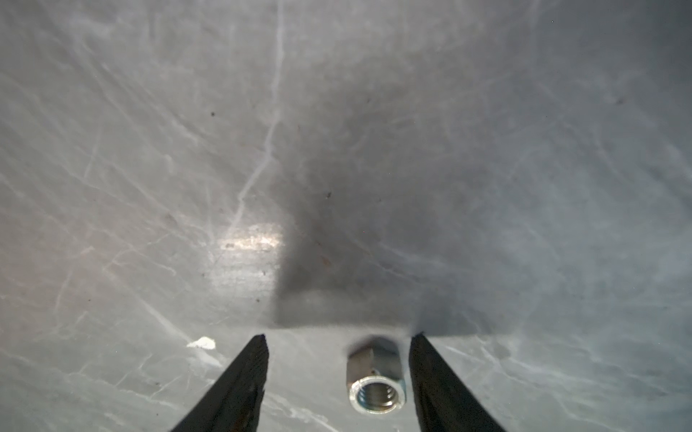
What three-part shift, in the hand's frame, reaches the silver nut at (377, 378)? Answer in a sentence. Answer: It needs 1.5 centimetres to the right, 1.1 centimetres down and 0.4 centimetres back.
